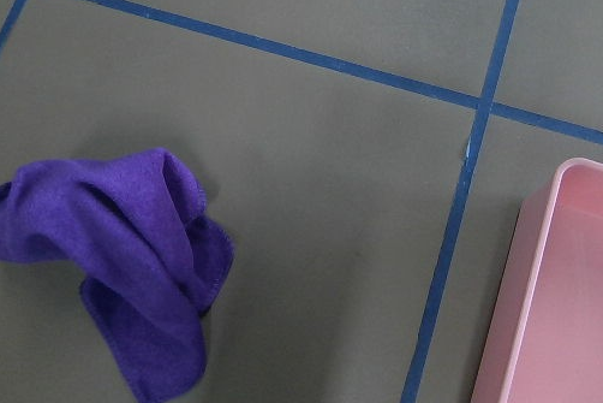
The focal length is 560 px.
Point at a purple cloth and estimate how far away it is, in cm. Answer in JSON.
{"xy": [125, 217], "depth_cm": 35.4}
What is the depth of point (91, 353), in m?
0.410
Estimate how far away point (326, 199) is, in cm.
42.8
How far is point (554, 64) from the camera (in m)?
0.445
